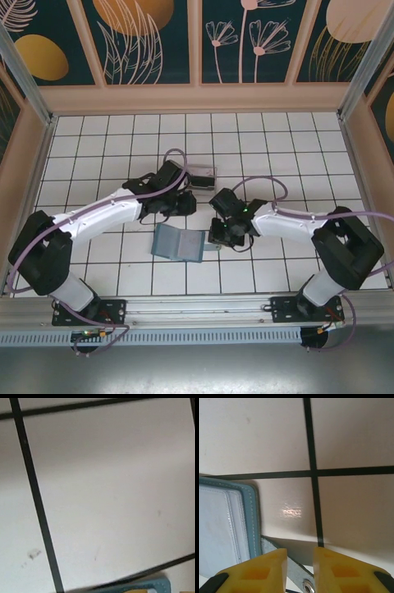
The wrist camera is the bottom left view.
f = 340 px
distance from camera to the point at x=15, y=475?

about 175 mm

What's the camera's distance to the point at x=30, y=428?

about 175 mm

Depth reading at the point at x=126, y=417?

about 186 mm

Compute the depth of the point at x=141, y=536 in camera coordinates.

about 194 mm

